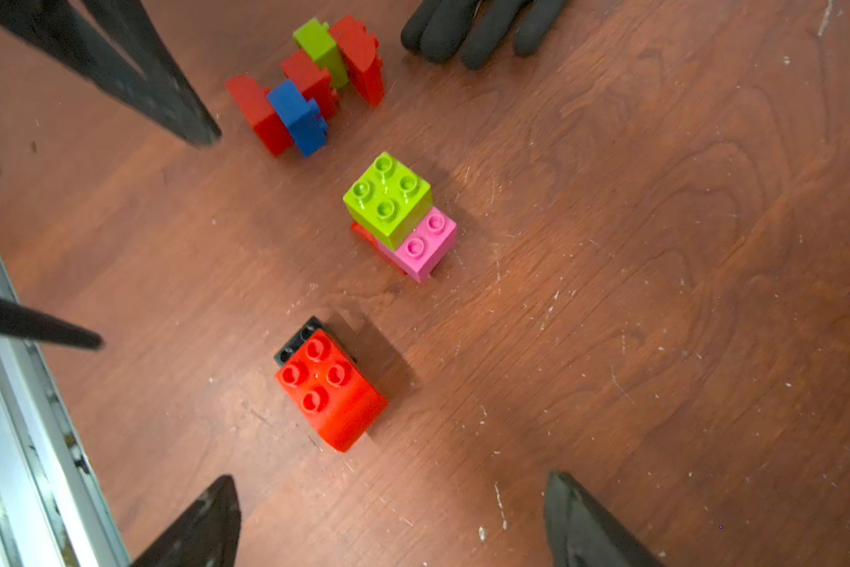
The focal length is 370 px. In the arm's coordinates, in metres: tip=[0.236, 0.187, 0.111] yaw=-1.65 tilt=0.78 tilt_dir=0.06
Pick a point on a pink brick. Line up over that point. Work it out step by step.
Pink brick: pixel (434, 236)
Where the gripper would land: (425, 452)
Offset right in the image ≈ 0.009 m
Offset up in the image ≈ 0.097 m
Image right, in the arm's axes = (cos(yaw), sin(yaw)) = (cos(-1.65), sin(-1.65)) = (-0.079, -0.997)
Image up, in the arm's axes = (-sin(yaw), cos(yaw)) = (0.997, -0.079)
Move = offset right × image right + offset up × image up = 0.009 × (-0.079, -0.997) + 0.097 × (0.997, -0.079) = (0.096, -0.017) m
Target = tip + move = (0.236, 0.187) + (0.096, -0.017) = (0.332, 0.170) m
Distance to move = √(0.096² + (-0.017)²) = 0.097 m
Lined up before the move (within 0.02 m)? 0.097 ≥ 0.02, so no
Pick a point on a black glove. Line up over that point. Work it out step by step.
Black glove: pixel (430, 34)
Where the gripper would land: (425, 452)
Offset right in the image ≈ 0.010 m
Offset up in the image ≈ 0.243 m
Image right, in the arm's axes = (cos(yaw), sin(yaw)) = (cos(-1.65), sin(-1.65)) = (-0.079, -0.997)
Image up, in the arm's axes = (-sin(yaw), cos(yaw)) = (0.997, -0.079)
Move = offset right × image right + offset up × image up = 0.010 × (-0.079, -0.997) + 0.243 × (0.997, -0.079) = (0.241, -0.029) m
Target = tip + move = (0.236, 0.187) + (0.241, -0.029) = (0.477, 0.158) m
Distance to move = √(0.241² + (-0.029)²) = 0.243 m
Lined up before the move (within 0.02 m)? 0.243 ≥ 0.02, so no
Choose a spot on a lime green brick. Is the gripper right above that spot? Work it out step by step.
Lime green brick: pixel (389, 197)
Where the gripper would land: (425, 452)
Offset right in the image ≈ -0.011 m
Offset up in the image ≈ 0.109 m
Image right, in the arm's axes = (cos(yaw), sin(yaw)) = (cos(-1.65), sin(-1.65)) = (-0.079, -0.997)
Image up, in the arm's axes = (-sin(yaw), cos(yaw)) = (0.997, -0.079)
Move = offset right × image right + offset up × image up = -0.011 × (-0.079, -0.997) + 0.109 × (0.997, -0.079) = (0.110, 0.002) m
Target = tip + move = (0.236, 0.187) + (0.110, 0.002) = (0.346, 0.189) m
Distance to move = √(0.110² + 0.002²) = 0.110 m
Lined up (within 0.02 m)? 0.110 ≥ 0.02, so no
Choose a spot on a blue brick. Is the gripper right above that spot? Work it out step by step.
Blue brick: pixel (301, 117)
Where the gripper would land: (425, 452)
Offset right in the image ≈ -0.073 m
Offset up in the image ≈ 0.184 m
Image right, in the arm's axes = (cos(yaw), sin(yaw)) = (cos(-1.65), sin(-1.65)) = (-0.079, -0.997)
Image up, in the arm's axes = (-sin(yaw), cos(yaw)) = (0.997, -0.079)
Move = offset right × image right + offset up × image up = -0.073 × (-0.079, -0.997) + 0.184 × (0.997, -0.079) = (0.189, 0.058) m
Target = tip + move = (0.236, 0.187) + (0.189, 0.058) = (0.425, 0.245) m
Distance to move = √(0.189² + 0.058²) = 0.198 m
Lined up (within 0.02 m)? 0.198 ≥ 0.02, so no
